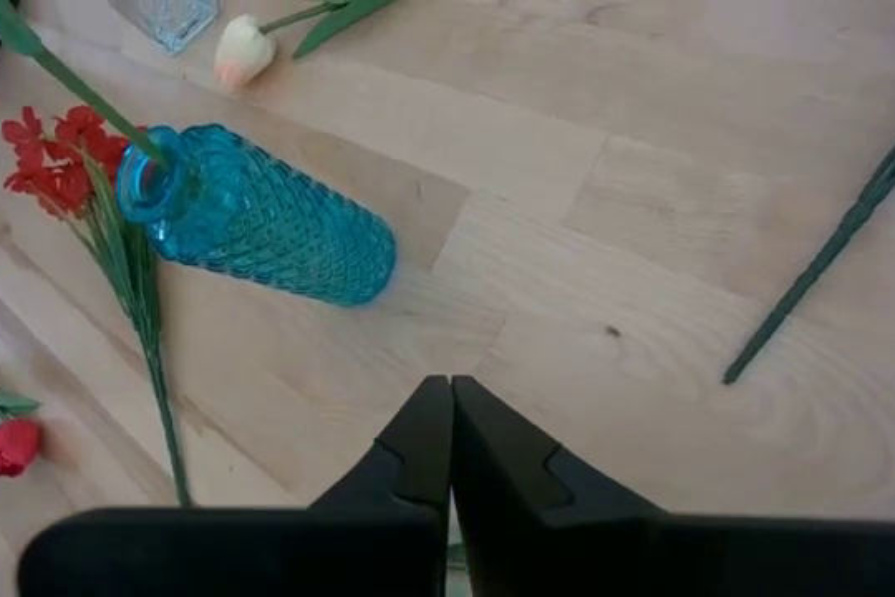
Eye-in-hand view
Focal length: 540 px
the depth at the red flower @ <14, 438>, in mm?
Around 388 millimetres
Give your best guess for how wide the teal vase is. (Unit: mm)
Around 48 millimetres
